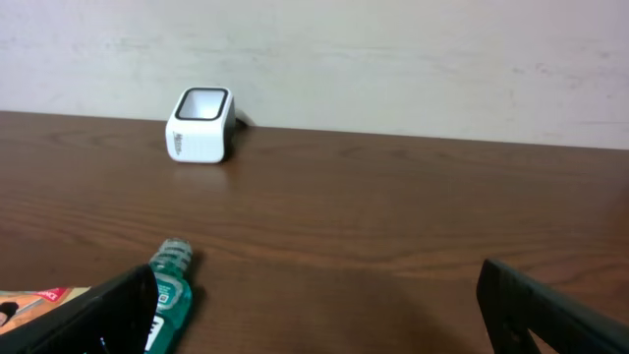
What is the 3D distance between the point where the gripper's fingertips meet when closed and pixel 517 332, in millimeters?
55

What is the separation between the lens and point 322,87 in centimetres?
55.6

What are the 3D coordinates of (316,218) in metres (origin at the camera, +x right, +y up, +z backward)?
(0.006, -0.052, -0.385)

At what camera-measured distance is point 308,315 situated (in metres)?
0.273

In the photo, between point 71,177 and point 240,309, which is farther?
point 71,177

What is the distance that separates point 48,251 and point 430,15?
577 mm

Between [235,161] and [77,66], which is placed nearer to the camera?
[235,161]

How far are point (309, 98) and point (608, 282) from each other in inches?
18.20

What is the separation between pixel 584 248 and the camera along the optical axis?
13.87 inches

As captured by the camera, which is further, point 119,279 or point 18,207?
point 18,207

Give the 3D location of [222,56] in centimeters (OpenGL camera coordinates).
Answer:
(-15.4, 20.6, -55.0)

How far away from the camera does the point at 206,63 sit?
1.836ft

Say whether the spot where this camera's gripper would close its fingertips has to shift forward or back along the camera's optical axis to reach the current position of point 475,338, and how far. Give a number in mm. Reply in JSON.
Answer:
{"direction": "forward", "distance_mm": 164}

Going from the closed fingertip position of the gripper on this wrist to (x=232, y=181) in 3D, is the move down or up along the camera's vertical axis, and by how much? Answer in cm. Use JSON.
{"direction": "up", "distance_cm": 2.7}

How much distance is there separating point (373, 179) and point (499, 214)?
166 mm

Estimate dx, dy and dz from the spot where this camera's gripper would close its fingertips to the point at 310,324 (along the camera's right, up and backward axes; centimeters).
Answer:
(-0.1, -9.0, -17.1)

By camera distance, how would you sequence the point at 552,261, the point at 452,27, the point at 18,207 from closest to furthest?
the point at 552,261 < the point at 18,207 < the point at 452,27

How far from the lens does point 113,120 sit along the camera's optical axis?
625 millimetres

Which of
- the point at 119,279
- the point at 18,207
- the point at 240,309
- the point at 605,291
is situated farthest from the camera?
the point at 18,207

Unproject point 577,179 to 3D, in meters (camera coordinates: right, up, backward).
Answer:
(0.403, -0.006, -0.478)

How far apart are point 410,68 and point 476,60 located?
102 mm

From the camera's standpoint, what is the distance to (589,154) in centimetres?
54.8

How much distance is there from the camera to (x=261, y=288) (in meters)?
0.295

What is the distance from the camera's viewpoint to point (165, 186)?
434mm

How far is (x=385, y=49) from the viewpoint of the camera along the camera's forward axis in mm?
513

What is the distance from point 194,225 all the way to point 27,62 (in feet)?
1.767

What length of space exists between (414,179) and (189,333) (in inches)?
13.69
